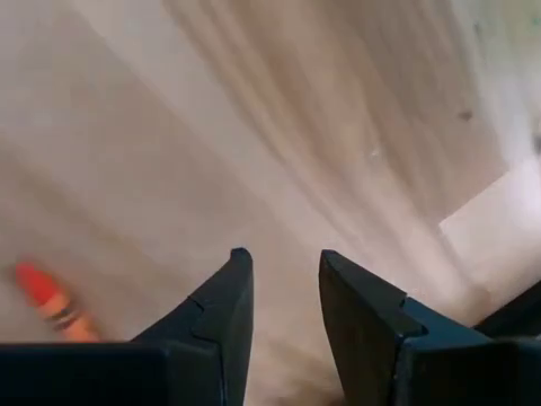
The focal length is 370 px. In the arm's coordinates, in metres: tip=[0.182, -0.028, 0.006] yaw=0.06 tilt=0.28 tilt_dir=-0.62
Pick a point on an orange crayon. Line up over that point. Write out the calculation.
Orange crayon: pixel (53, 299)
Going straight down, the gripper lands at: (276, 232)
Offset right in the picture ~ -0.073 m
Offset up in the picture ~ -0.013 m
Picture right, in the arm's axes = (cos(yaw), sin(yaw)) = (cos(0.06), sin(0.06)) = (0.998, 0.060)
Picture up, in the arm's axes = (-sin(yaw), cos(yaw)) = (-0.060, 0.998)
Move = offset right * picture right + offset up * picture up = -0.073 * (0.998, 0.060) + (-0.013) * (-0.060, 0.998) = (-0.072, -0.017) m
Target = tip + move = (0.182, -0.028) + (-0.072, -0.017) = (0.110, -0.045) m
Distance to move = sqrt((-0.072)**2 + (-0.017)**2) = 0.074 m
Already lined up (within 0.02 m)? 0.074 >= 0.02, so no
